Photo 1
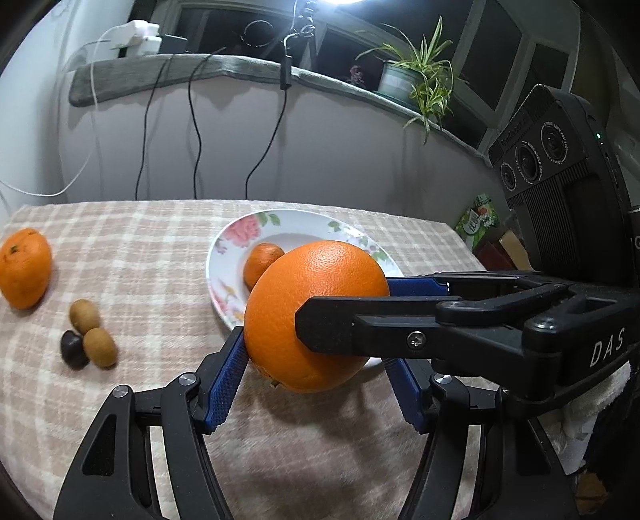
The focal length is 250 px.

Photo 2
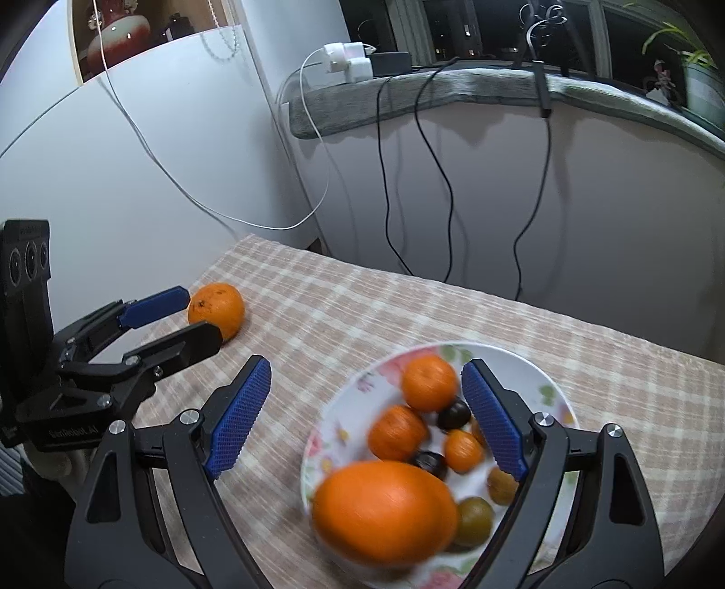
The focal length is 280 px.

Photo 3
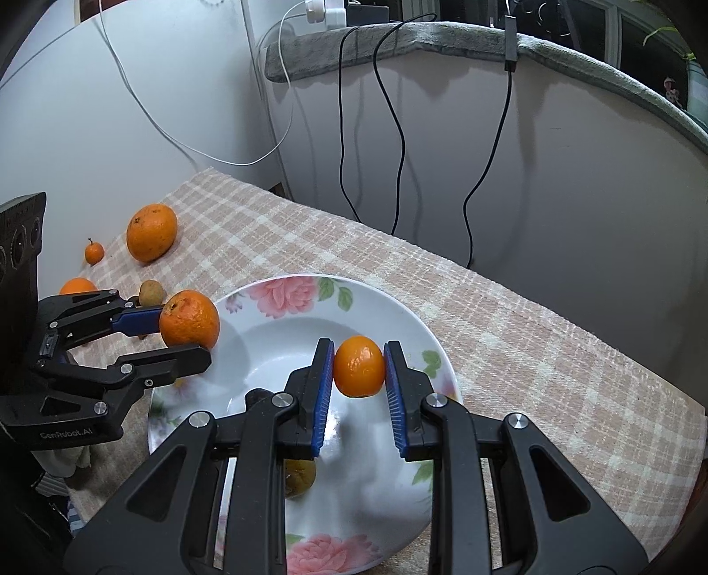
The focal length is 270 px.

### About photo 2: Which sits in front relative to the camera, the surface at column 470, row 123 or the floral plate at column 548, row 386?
The floral plate at column 548, row 386.

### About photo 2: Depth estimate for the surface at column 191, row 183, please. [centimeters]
Approx. 36.1 centimetres.

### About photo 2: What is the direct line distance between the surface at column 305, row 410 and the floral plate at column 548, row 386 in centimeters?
Approx. 18.7 centimetres.

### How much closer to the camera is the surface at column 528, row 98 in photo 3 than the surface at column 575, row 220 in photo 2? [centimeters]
9.3 centimetres.

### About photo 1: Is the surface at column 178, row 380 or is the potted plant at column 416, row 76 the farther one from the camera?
The potted plant at column 416, row 76.

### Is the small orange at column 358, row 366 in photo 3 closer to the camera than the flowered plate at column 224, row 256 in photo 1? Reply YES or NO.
YES.

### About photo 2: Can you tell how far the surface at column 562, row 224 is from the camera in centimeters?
Approx. 31.0 centimetres.

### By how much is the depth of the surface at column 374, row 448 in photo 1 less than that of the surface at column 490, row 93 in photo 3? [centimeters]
9.6 centimetres.

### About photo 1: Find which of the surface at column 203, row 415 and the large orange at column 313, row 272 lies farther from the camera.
The large orange at column 313, row 272.

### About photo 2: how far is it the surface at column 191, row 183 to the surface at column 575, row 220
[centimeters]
Approx. 57.1 centimetres.

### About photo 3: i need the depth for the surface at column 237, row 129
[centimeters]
Approx. 44.0 centimetres.

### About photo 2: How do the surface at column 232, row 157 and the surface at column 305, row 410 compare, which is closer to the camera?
The surface at column 305, row 410.

